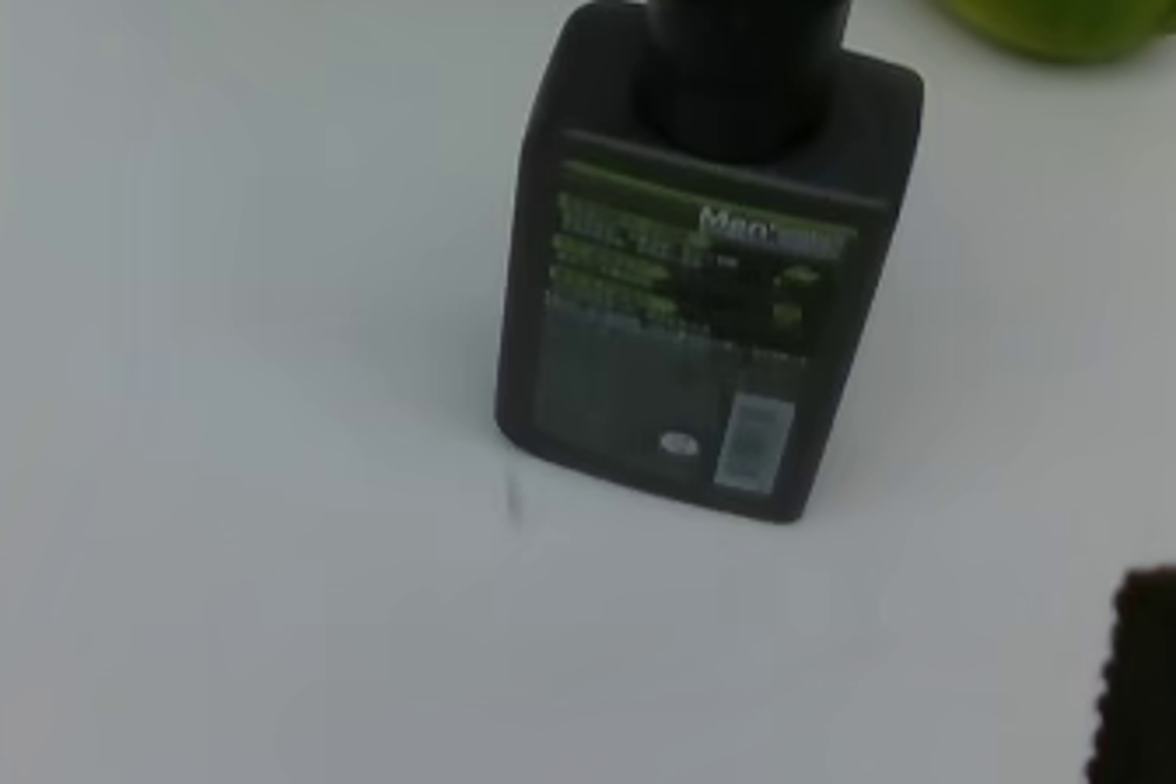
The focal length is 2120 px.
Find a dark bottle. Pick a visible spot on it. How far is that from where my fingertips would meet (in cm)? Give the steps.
Where the fingertips would meet: pixel (403, 649), depth ≈ 12.4 cm
Dark bottle: pixel (719, 162), depth ≈ 34.7 cm
Ahead = object depth - fingertip depth = 34.7 - 12.4 = 22.3 cm
Right of the fingertips ≈ 5.8 cm
Down from the fingertips ≈ -2.5 cm
Distance = √(ahead² + right² + down²) = √(22.3² + 5.8² + (-2.5)²) = 23.2 cm
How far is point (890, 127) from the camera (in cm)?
35.0
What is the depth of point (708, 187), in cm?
34.8
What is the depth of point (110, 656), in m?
0.395
